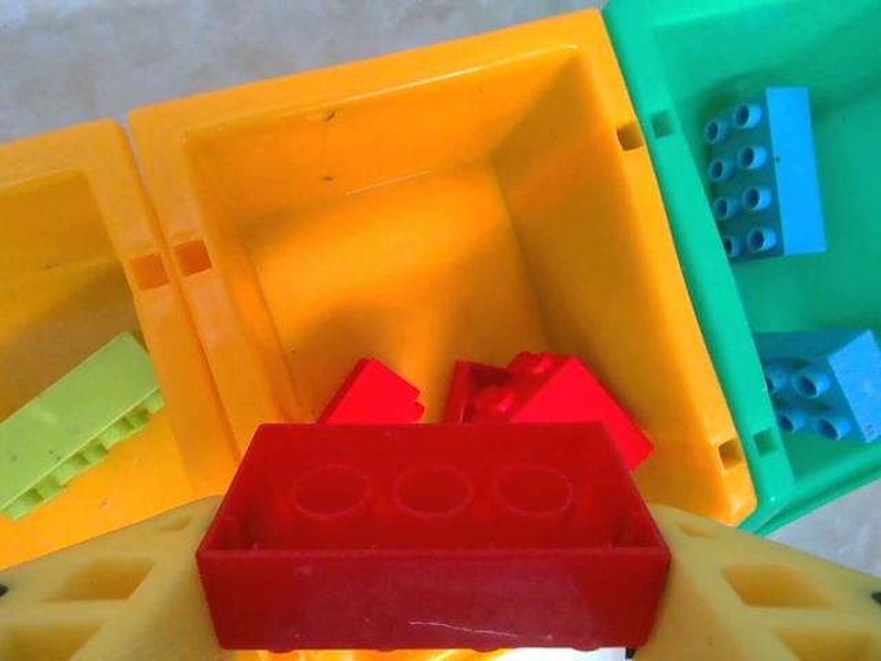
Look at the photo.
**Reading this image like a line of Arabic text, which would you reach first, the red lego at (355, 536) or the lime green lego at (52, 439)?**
the red lego

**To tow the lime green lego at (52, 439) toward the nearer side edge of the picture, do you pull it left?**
yes

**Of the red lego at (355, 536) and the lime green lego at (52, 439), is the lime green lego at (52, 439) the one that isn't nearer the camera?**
yes

